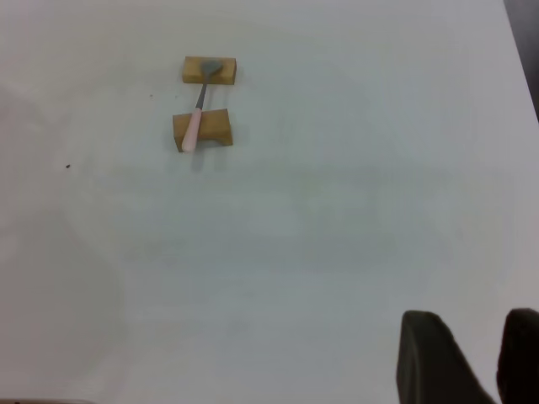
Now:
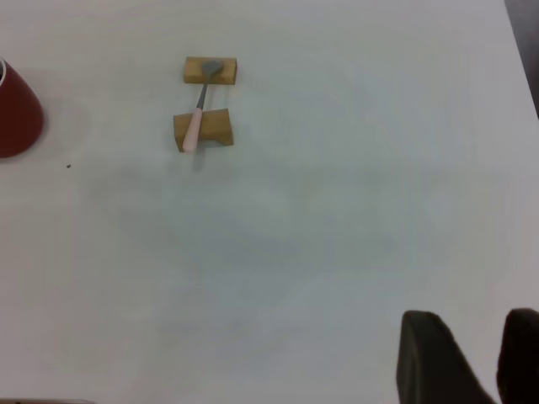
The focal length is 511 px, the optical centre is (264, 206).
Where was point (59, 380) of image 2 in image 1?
[57, 381]
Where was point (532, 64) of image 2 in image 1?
[532, 64]
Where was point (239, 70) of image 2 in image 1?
[239, 70]
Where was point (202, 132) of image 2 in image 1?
[201, 132]
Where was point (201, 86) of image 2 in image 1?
[201, 86]
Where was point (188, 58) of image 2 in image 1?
[187, 58]
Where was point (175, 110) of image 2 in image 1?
[174, 110]
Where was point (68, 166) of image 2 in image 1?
[67, 166]
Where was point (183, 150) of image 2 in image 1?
[182, 150]
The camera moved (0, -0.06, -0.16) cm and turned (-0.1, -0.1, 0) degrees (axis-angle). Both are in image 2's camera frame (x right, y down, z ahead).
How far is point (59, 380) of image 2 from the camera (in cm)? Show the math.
In image 1: (57, 381)
Lens distortion: small
With the camera's turn undone = (57, 381) rotated by (0.1, 0.1, 0) degrees = (58, 380)
Shift in x = 58 − 59 = -1 px, too small to triangulate
Estimated depth ≈ 45.8 cm
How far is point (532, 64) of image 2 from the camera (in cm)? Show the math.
In image 1: (532, 64)
Lens distortion: small
With the camera's turn undone = (532, 64) rotated by (0.1, 0.1, 0) degrees = (533, 63)
Shift in x = 533 − 532 = 1 px, too small to triangulate
Estimated depth ≈ 97.4 cm
